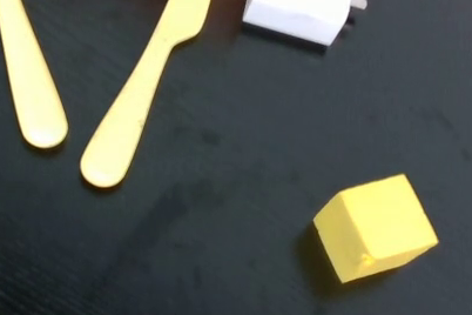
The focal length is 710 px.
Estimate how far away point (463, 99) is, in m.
0.41
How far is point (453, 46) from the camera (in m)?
0.42
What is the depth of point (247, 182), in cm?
36.3
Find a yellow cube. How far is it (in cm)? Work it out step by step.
Position in the image: (376, 227)
Opposite edges: (325, 251), (421, 203)
Size in pixels = √((421 − 325)² + (251 − 203)²) = 107 px
True size ≈ 5.0 cm
Depth = focal length × true size ÷ size in pixels = 710 × 5.0 ÷ 107 = 33.2 cm
